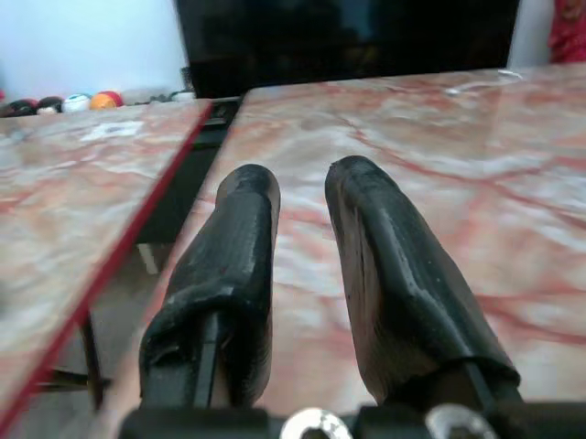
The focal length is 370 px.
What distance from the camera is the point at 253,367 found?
7.1 cm

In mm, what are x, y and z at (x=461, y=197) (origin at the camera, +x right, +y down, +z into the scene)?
(168, -17, 364)

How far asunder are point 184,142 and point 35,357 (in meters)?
0.45

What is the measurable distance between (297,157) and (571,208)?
0.30 meters

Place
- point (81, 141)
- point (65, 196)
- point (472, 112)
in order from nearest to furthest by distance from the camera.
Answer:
point (65, 196)
point (472, 112)
point (81, 141)

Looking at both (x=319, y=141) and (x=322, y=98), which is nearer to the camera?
(x=319, y=141)

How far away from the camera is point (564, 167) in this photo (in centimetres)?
39.9

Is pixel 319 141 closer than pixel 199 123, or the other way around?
pixel 319 141

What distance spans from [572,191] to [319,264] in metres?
0.26

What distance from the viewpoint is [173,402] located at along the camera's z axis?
0.06 meters

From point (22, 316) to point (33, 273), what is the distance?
0.198ft

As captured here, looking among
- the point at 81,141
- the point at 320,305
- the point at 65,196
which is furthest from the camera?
the point at 81,141

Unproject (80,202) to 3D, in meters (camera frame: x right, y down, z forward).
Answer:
(-0.258, -0.014, 0.460)

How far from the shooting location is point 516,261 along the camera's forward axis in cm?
27.7

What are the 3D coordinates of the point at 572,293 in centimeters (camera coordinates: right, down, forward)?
(18.7, 5.2, 24.6)

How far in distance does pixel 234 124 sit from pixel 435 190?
1.269 feet

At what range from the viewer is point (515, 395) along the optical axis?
0.06m

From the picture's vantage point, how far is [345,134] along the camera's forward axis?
550mm

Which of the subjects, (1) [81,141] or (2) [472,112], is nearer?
(2) [472,112]

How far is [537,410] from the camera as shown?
0.06m

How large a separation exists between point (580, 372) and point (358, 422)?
0.21 metres

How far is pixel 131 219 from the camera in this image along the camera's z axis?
0.42 meters

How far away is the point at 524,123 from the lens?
0.53 metres
